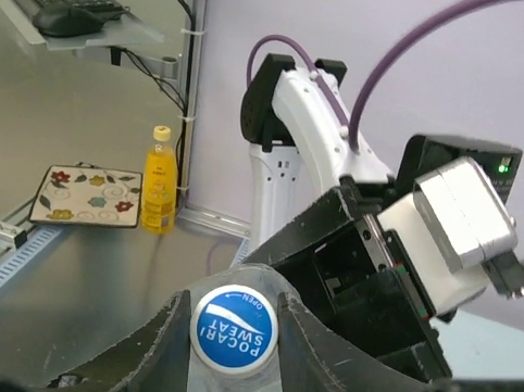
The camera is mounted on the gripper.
my fingertips and the blue bottle cap, less than 0.03 m apart? True or false?
=> True
